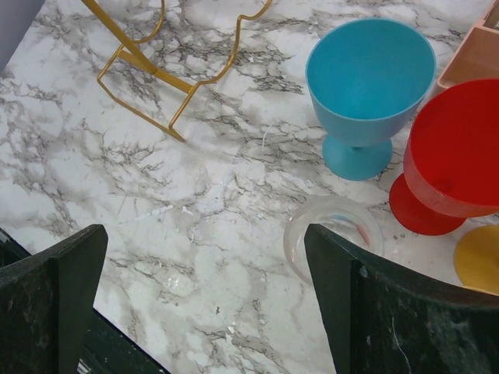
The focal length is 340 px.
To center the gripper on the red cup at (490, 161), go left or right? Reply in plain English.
Relative to my fingers, the red cup at (490, 161) is on my right.
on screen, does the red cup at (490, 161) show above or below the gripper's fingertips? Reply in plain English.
The red cup at (490, 161) appears above the gripper's fingertips in the camera image.
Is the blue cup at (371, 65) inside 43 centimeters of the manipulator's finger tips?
Yes
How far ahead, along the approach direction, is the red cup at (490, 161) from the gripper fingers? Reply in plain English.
Moving straight along its axis, the tool tip reaches the level of the red cup at (490, 161) after 87 millimeters.
